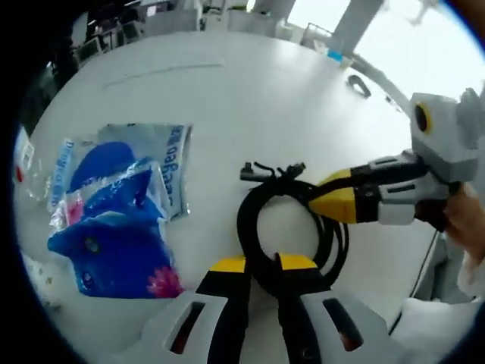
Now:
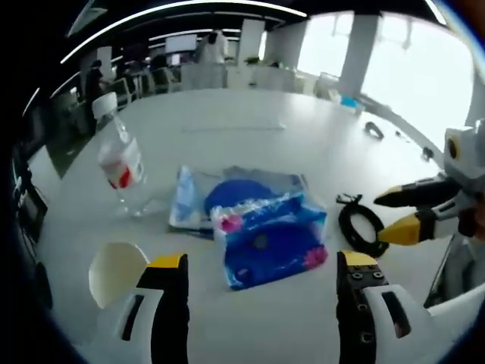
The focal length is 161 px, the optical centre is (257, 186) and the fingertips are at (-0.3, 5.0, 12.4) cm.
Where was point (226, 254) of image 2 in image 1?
[67, 255]
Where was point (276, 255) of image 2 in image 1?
[116, 269]
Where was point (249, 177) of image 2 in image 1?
[120, 138]
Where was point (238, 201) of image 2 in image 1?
[84, 180]
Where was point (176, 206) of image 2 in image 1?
[53, 189]
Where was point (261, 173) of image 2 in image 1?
[138, 128]
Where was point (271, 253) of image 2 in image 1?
[110, 264]
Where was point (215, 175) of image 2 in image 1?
[89, 141]
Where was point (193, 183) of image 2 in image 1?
[71, 155]
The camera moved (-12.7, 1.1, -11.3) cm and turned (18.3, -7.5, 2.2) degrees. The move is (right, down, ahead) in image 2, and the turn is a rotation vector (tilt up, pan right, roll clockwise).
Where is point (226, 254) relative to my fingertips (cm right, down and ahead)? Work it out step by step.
Match in image 1: (67, 255)
Lens distortion: too large to triangulate
Depth ≈ 16.4 cm
Right of the camera ≈ -3.4 cm
Down from the camera ≈ 7.6 cm
Offset = (right, down, depth) − fingertips = (-3.4, 7.6, 16.4) − (-0.3, 5.0, 12.4) = (-3.1, 2.6, 4.0) cm
Between the fingers? no
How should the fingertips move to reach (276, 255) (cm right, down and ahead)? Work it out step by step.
Match in image 1: (116, 269)
Lens distortion: too large to triangulate
Depth ≈ 17.8 cm
Right of the camera ≈ 2.2 cm
Down from the camera ≈ 8.3 cm
Offset = (right, down, depth) − fingertips = (2.2, 8.3, 17.8) − (-0.3, 5.0, 12.4) = (2.5, 3.3, 5.4) cm
Between the fingers? no
